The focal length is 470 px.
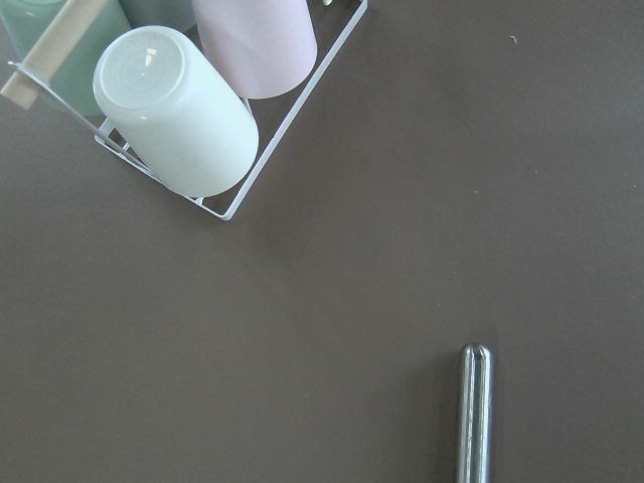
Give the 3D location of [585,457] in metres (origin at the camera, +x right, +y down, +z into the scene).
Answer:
(0.194, 0.157, 0.344)

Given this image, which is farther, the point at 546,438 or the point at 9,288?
the point at 9,288

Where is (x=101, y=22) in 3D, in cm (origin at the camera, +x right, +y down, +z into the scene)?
(-12.7, -12.7, 26.7)

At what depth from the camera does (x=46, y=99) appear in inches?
10.07

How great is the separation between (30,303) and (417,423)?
0.322m

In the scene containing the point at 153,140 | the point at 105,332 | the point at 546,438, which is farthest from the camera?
the point at 105,332

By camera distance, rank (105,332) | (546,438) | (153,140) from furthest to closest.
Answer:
(105,332) > (546,438) > (153,140)

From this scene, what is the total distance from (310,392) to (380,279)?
103mm

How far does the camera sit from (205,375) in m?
0.365

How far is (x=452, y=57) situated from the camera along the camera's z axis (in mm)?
397

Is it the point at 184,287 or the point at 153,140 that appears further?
the point at 184,287

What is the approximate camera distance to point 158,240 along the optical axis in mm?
384

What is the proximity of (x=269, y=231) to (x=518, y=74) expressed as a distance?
0.246m

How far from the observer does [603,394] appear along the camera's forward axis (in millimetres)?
350

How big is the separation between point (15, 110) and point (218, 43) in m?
0.250

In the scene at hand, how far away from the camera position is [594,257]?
0.366 m

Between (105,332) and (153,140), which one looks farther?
(105,332)

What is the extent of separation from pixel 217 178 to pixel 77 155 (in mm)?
186

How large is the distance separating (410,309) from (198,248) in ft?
0.579

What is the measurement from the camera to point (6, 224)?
15.42 inches

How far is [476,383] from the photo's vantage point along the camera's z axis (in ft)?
1.110

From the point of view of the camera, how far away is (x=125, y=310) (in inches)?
14.81

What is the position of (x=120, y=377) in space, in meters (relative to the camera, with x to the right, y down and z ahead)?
(-0.159, 0.105, 0.368)
